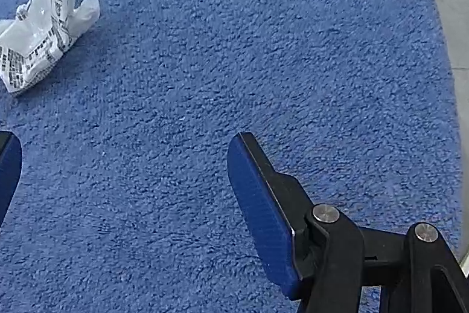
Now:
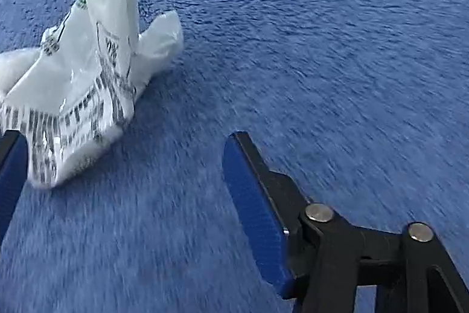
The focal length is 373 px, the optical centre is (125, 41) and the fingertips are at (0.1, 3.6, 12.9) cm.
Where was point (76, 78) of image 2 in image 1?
[37, 34]
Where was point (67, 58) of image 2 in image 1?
[30, 19]
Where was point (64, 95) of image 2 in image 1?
[29, 44]
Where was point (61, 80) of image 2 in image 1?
[28, 35]
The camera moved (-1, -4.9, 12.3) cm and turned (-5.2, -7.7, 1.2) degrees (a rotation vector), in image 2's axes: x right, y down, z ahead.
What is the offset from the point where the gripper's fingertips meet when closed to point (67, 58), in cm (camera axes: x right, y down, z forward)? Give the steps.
Same point in image 1: (30, 19)
Lens distortion: small
Corrected for the turn = (30, 19) rotated by (5.2, 7.7, -1.2) degrees = (81, -13)
Shift in y = -13 − 58 = -71 px
Pixels from centre = -13 − 41 = -54 px
Depth = (focal length × move down − pixels from centre × move ahead) ÷ shift = (373 × (-4.9) − (-54) × 12.3) ÷ (-71) = (-1827.7 − (-664.2)) ÷ (-71) = -1163.5 ÷ (-71) = 16.4 cm
Right of the camera = (x − centre x) × depth ÷ focal length = (67 − 125) × 16.4 ÷ 373 = -2.6 cm
Down from the camera = (y − centre y) × depth ÷ focal length = (58 − 41) × 16.4 ÷ 373 = 0.7 cm
From the fingertips = (right, down, depth) − fingertips = (-2.6, 0.7, 16.4) − (0.1, 3.6, 12.9) = (-2.7, -2.9, 3.5) cm
If I closed now, would that point be between the fingertips? no
